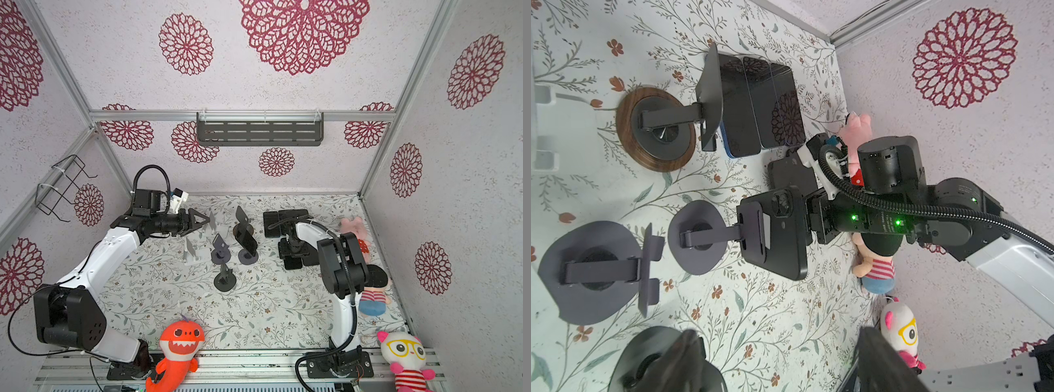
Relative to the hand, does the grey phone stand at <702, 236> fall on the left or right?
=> I'd say left.
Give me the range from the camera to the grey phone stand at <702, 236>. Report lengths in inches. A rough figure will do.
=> I'd say 13 inches.
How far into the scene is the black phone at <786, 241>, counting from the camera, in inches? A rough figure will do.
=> That's 9 inches.
